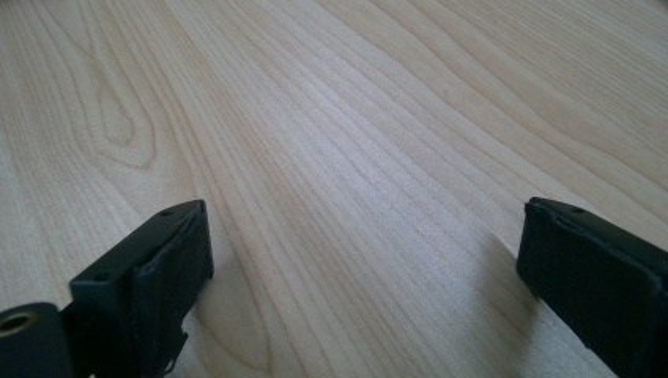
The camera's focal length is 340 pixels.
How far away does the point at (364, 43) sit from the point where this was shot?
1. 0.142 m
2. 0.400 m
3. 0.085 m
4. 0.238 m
1

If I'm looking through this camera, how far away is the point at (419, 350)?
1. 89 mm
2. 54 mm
1

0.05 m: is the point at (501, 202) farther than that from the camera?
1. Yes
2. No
1

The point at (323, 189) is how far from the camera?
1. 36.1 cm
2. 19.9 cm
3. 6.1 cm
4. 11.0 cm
4

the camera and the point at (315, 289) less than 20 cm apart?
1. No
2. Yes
2

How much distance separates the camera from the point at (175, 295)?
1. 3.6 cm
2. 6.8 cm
2

